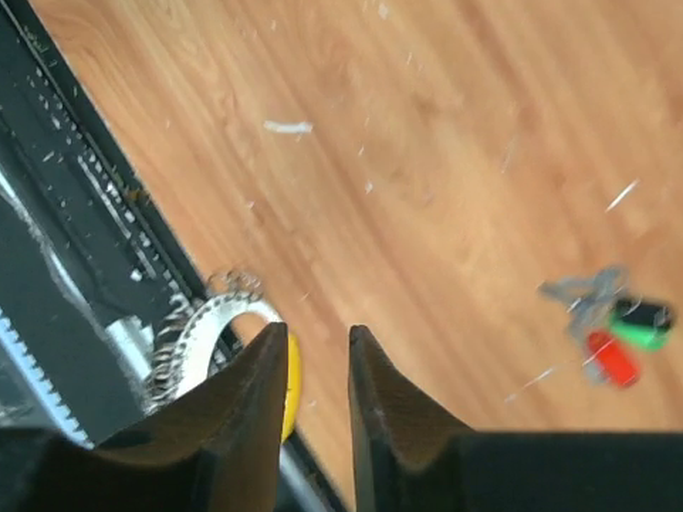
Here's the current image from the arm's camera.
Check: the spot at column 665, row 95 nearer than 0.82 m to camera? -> Yep.
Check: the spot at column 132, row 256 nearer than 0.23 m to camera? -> Nope.
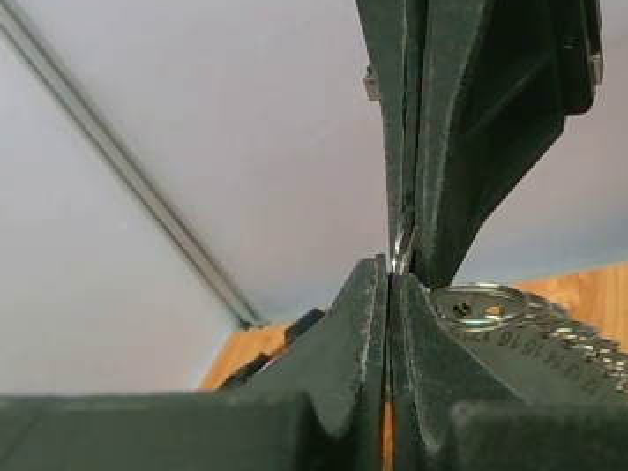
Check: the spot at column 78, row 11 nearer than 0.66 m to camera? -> Nope.
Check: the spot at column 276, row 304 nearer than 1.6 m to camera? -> Yep.
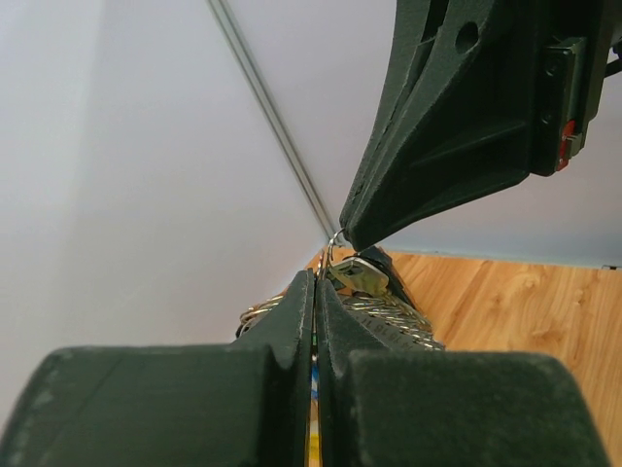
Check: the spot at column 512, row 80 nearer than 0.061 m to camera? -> Nope.
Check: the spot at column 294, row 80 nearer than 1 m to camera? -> Yep.
